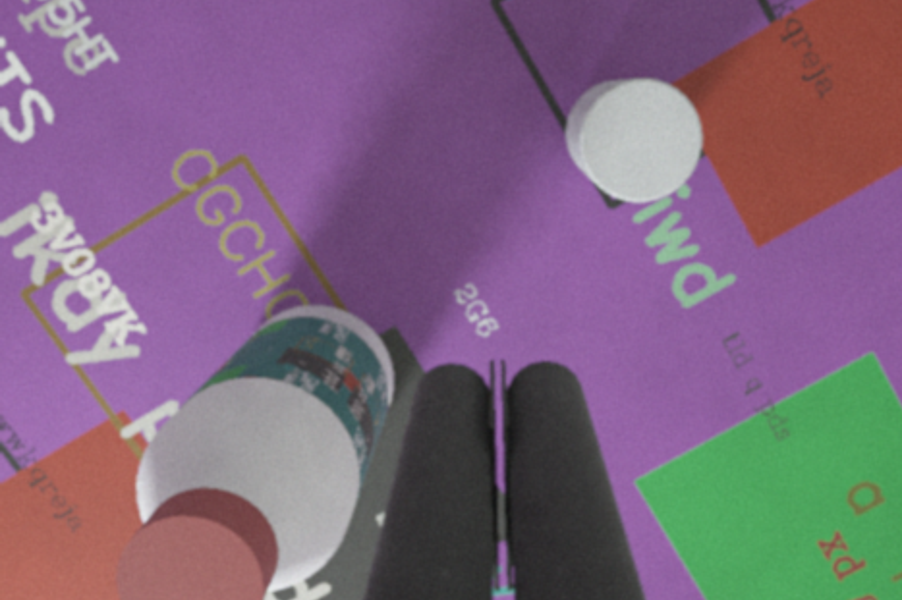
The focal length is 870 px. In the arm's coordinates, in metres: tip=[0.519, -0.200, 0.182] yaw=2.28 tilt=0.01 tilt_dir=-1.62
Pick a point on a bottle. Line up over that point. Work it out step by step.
Bottle: at (255, 475)
Spot straight below the gripper: (498, 244)
Gap right in the picture ≈ -0.054 m
Gap up in the picture ≈ -0.033 m
Picture right, in the arm's axes = (cos(yaw), sin(yaw)) = (cos(2.28), sin(2.28)) = (-0.651, 0.759)
Picture up, in the arm's axes = (-sin(yaw), cos(yaw)) = (-0.759, -0.651)
Move = gap right * picture right + gap up * picture up = -0.054 * (-0.651, 0.759) + (-0.033) * (-0.759, -0.651) = (0.060, -0.020) m
Goal = tip + move = (0.519, -0.200) + (0.060, -0.020) = (0.579, -0.220) m
Length of the move = sqrt(0.060^2 + (-0.020)^2) = 0.063 m
Lined up to begin with (within 0.02 m)? 0.063 >= 0.02, so no
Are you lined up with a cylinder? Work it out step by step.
Cylinder: at (634, 137)
Spot straight below the gripper: (498, 244)
Gap right in the picture ≈ 0.038 m
Gap up in the picture ≈ 0.037 m
Picture right, in the arm's axes = (cos(yaw), sin(yaw)) = (cos(2.28), sin(2.28)) = (-0.651, 0.759)
Picture up, in the arm's axes = (-sin(yaw), cos(yaw)) = (-0.759, -0.651)
Move = gap right * picture right + gap up * picture up = 0.038 * (-0.651, 0.759) + 0.037 * (-0.759, -0.651) = (-0.053, 0.005) m
Goal = tip + move = (0.519, -0.200) + (-0.053, 0.005) = (0.466, -0.195) m
Length of the move = sqrt((-0.053)^2 + 0.005^2) = 0.053 m
Lined up (within 0.02 m)? 0.053 >= 0.02, so no
